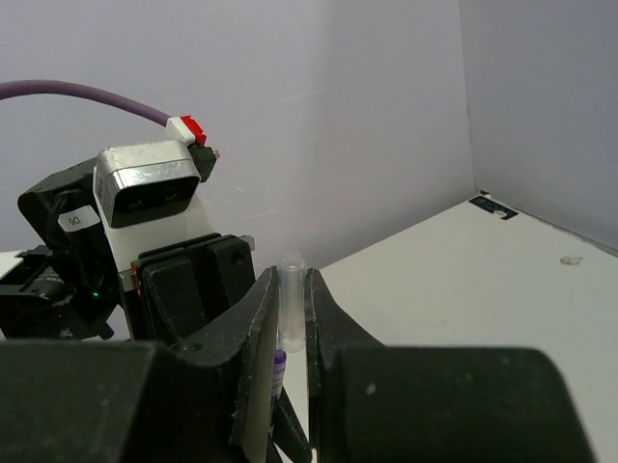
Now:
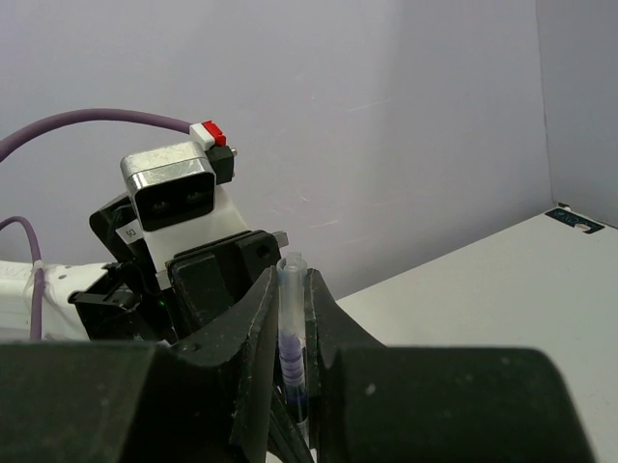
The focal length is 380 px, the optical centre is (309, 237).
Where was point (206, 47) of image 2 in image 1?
[127, 27]
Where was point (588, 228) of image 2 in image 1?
[505, 214]
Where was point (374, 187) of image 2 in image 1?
[310, 177]
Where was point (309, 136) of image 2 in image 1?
[243, 125]
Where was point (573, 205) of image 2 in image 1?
[492, 193]
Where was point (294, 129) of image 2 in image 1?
[226, 118]
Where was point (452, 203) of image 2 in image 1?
[385, 191]
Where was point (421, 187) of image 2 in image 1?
[356, 177]
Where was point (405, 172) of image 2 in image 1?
[339, 162]
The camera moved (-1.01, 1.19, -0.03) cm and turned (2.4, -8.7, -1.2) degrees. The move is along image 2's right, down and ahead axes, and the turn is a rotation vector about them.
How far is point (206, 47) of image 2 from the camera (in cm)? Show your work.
Same point in image 1: (127, 27)
Lens distortion: small
Without the rotation = (127, 27) rotated by (-2.4, 8.7, 1.2) degrees = (200, 55)
Shift in y = 55 - 47 = 8 px, too small to triangulate
Estimated depth ≈ 58.4 cm
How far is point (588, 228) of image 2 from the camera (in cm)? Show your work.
Same point in image 1: (505, 214)
Lens distortion: small
Without the rotation = (505, 214) rotated by (-2.4, 8.7, 1.2) degrees = (585, 234)
Shift in y = 234 - 228 = 6 px, too small to triangulate
Estimated depth ≈ 68.0 cm
